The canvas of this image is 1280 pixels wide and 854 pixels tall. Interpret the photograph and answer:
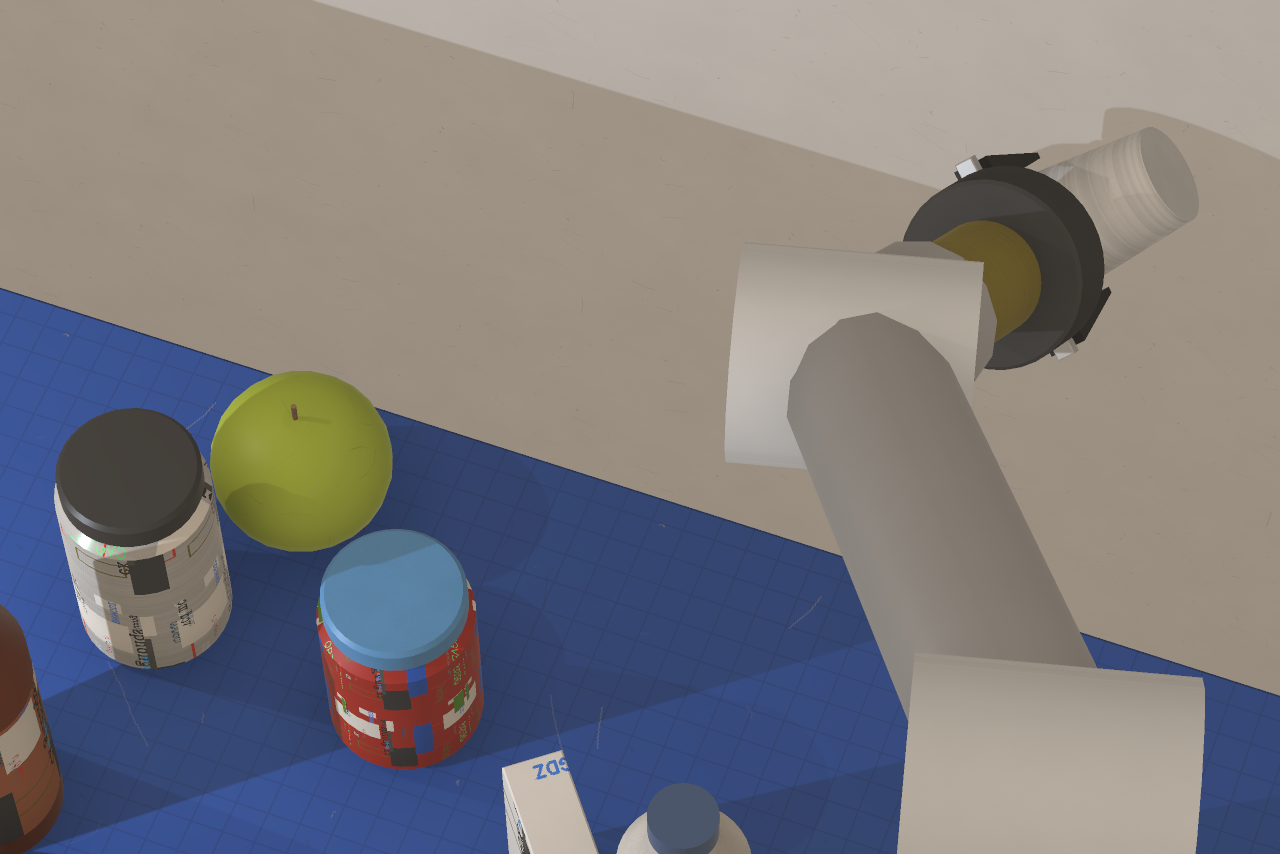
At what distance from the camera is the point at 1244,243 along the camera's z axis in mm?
2409

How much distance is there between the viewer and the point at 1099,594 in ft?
9.076

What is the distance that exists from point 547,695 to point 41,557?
245 millimetres

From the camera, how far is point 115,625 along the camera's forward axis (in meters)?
2.072

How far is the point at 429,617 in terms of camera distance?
1998 millimetres

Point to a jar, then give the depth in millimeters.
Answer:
(400, 649), 1990 millimeters

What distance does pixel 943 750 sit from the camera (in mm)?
1519

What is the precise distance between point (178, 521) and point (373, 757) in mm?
146

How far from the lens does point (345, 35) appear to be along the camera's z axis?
2.557m

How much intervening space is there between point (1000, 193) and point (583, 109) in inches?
22.71

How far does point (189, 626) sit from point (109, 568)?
68 mm

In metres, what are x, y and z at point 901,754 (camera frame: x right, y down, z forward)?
(0.117, 0.147, 2.082)

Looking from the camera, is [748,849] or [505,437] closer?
[748,849]

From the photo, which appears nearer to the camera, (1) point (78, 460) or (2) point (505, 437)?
(1) point (78, 460)

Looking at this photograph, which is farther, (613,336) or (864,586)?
(613,336)

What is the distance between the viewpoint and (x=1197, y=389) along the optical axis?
2.541 meters

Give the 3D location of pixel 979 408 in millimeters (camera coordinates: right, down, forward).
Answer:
(193, -11, 2640)

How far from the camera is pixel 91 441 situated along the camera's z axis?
202.4 cm
